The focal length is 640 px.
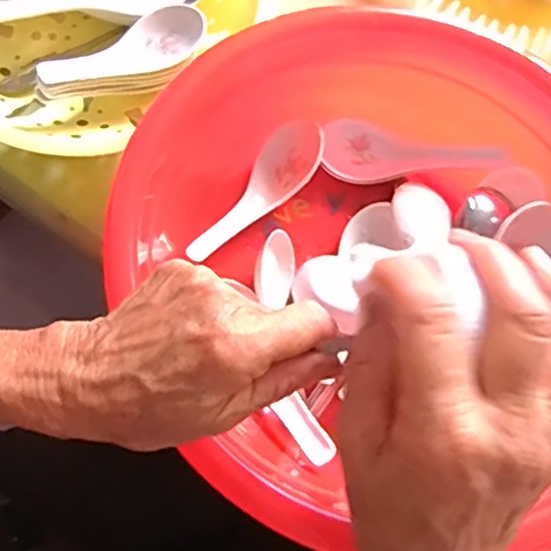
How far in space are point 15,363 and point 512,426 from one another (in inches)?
7.60

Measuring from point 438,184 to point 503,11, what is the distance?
0.683 feet

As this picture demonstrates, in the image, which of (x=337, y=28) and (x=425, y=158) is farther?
(x=425, y=158)

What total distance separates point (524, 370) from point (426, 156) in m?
0.24

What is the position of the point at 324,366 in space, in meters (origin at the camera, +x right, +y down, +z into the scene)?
(0.018, 0.036, 0.279)

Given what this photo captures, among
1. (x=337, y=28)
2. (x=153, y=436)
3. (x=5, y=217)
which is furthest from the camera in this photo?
(x=5, y=217)

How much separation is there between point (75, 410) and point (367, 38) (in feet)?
0.95

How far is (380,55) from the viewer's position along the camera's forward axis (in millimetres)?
414

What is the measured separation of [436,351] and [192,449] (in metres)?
0.16

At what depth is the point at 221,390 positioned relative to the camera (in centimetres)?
25.7

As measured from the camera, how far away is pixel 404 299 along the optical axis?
0.24 metres

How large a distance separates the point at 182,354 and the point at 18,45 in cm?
33.5

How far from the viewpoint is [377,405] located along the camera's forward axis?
25.4 centimetres

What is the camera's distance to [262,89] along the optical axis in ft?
1.36

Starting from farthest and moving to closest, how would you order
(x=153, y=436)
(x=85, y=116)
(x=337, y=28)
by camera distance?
(x=85, y=116) > (x=337, y=28) > (x=153, y=436)

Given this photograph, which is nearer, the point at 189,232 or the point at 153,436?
the point at 153,436

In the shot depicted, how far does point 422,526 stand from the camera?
24.1cm

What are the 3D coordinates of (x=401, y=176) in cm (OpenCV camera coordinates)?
(8.4, -7.0, 45.6)

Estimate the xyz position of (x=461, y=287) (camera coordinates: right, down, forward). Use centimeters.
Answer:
(6.6, 0.2, 25.2)

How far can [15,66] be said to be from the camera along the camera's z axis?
457mm

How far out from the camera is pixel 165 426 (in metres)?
0.26

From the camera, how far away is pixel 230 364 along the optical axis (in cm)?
25.1

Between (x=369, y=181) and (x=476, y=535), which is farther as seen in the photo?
(x=369, y=181)
